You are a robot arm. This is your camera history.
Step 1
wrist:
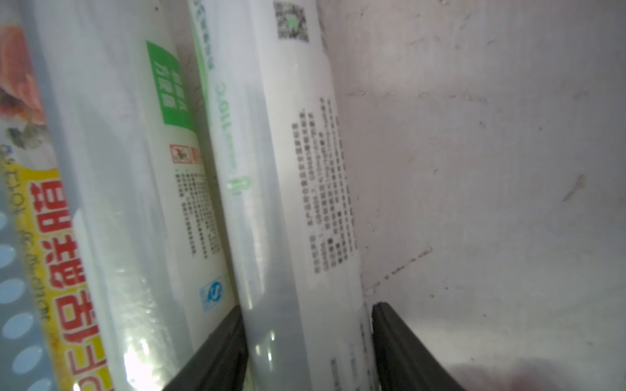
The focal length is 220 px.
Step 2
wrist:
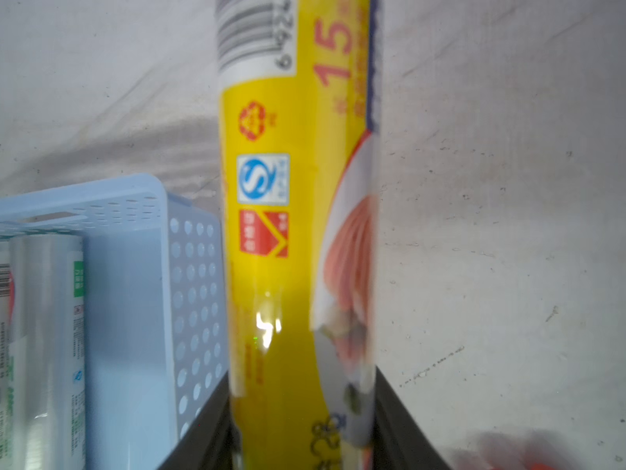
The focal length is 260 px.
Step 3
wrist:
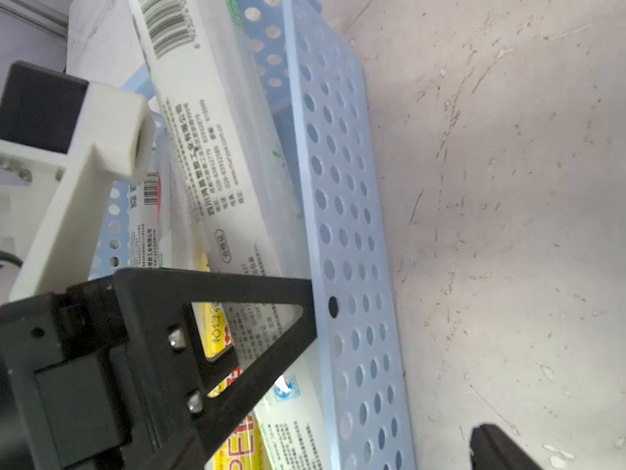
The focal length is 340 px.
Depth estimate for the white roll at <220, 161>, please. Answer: Approximately 15.2 cm
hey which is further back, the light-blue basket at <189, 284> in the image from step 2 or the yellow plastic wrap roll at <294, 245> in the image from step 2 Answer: The light-blue basket
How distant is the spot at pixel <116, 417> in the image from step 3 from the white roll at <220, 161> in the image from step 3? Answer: Approximately 9.5 cm
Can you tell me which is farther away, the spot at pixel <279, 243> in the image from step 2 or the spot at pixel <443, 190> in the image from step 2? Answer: The spot at pixel <443, 190> in the image from step 2
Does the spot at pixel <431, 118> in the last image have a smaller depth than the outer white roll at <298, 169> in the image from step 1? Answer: No
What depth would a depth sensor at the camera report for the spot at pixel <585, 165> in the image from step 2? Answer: Approximately 19.5 cm
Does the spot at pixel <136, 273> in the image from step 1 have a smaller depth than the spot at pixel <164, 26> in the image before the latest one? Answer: Yes
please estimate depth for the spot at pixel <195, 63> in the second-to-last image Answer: Approximately 24.5 cm
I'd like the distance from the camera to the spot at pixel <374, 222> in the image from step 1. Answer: Approximately 10.6 cm
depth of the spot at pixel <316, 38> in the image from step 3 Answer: Approximately 17.4 cm
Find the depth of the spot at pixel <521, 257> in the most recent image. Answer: Approximately 15.9 cm
